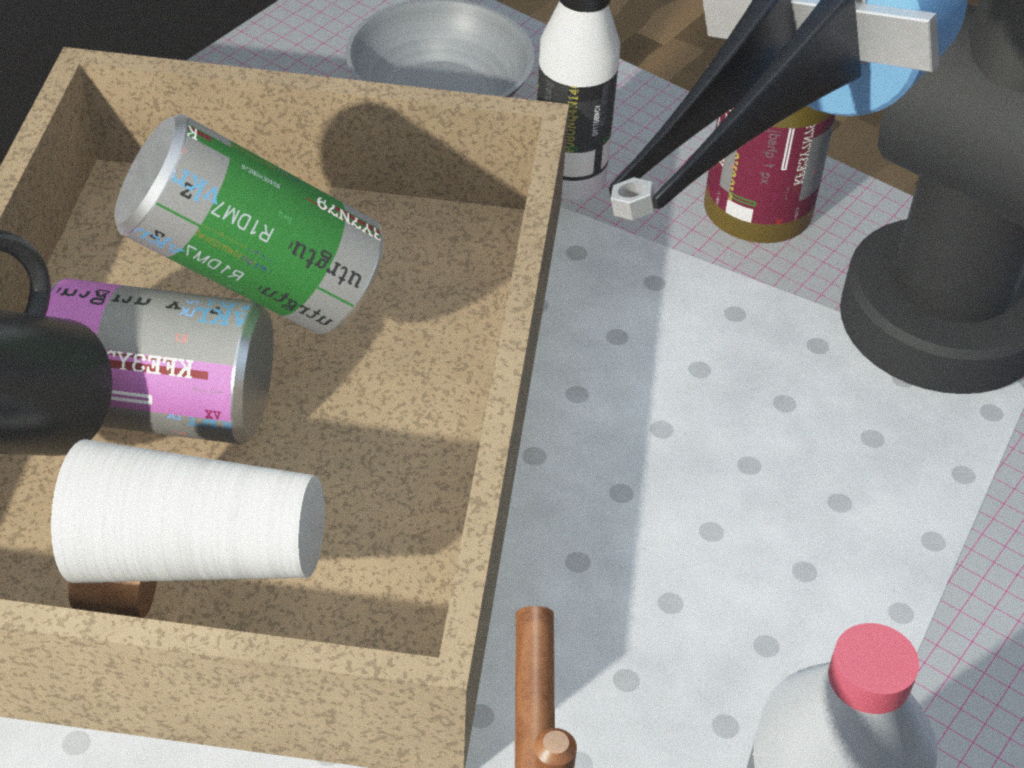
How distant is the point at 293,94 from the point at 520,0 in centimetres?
158.1

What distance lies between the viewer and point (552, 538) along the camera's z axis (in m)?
0.849

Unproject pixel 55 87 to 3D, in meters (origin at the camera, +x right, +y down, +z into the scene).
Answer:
(-0.262, -0.170, 0.962)

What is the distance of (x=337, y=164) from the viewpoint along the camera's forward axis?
3.307 feet

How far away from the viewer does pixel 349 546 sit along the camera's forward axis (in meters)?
0.837

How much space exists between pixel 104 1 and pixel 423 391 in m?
0.415

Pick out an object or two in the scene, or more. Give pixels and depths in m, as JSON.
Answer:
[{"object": "nut", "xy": [632, 198], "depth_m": 0.529}, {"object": "can", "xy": [249, 225], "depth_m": 0.810}]

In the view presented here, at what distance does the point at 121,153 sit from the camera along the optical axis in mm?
1024

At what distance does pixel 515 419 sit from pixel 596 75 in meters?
0.246

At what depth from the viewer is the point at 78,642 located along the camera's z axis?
71.1 centimetres

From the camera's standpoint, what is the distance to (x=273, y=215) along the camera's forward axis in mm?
815

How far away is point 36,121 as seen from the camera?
94.0 cm

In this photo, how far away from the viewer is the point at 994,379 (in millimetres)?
919

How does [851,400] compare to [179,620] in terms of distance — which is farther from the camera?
[851,400]

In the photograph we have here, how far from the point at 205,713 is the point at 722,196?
44.8cm

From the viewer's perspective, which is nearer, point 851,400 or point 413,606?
point 413,606

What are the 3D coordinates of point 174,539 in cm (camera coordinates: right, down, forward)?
(-14.7, 6.8, 73.2)

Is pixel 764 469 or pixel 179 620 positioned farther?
pixel 764 469
